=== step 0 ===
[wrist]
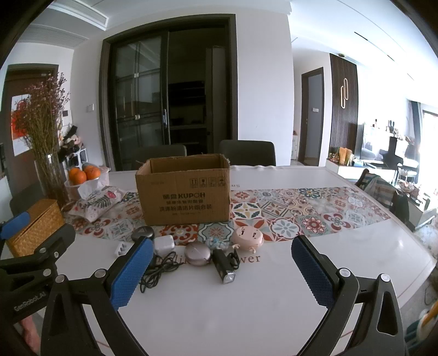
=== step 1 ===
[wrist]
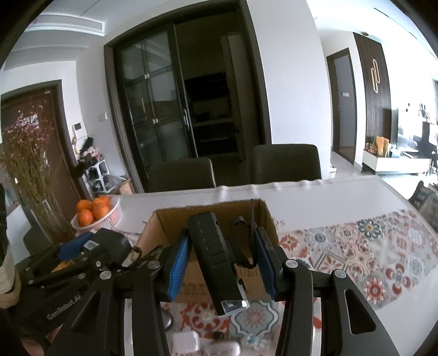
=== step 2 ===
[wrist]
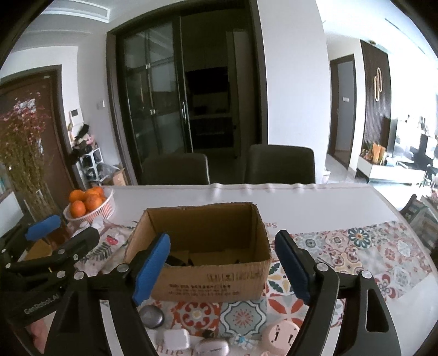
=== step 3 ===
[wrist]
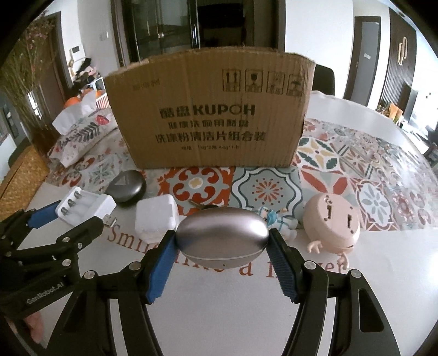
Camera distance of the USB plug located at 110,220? 13.2 cm.
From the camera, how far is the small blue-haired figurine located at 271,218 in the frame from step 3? 15.2 cm.
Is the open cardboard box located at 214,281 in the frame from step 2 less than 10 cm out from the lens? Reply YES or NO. NO.
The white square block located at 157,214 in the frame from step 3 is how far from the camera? 15.6 cm.
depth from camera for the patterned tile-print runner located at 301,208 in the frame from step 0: 50.5 cm.
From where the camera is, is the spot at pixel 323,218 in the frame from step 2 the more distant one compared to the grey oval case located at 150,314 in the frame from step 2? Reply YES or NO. YES.
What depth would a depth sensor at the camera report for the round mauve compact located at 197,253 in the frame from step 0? 31.2 cm.
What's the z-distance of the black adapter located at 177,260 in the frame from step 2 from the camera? 34.9 cm.
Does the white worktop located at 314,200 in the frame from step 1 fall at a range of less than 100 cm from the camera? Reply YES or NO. YES.
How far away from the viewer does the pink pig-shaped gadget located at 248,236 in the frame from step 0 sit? 34.3 cm.
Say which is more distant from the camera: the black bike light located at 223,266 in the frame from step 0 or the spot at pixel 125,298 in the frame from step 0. The black bike light located at 223,266 in the frame from step 0.
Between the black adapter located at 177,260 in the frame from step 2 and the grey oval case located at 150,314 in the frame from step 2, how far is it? 14.4 cm.
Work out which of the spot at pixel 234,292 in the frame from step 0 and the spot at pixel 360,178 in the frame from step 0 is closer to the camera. The spot at pixel 234,292 in the frame from step 0.
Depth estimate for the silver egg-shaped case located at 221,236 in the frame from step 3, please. 9.7 cm.
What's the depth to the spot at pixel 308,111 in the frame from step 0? 328.6 cm.
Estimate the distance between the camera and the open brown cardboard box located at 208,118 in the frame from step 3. 17.1 cm.
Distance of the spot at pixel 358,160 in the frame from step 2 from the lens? 199.6 cm.
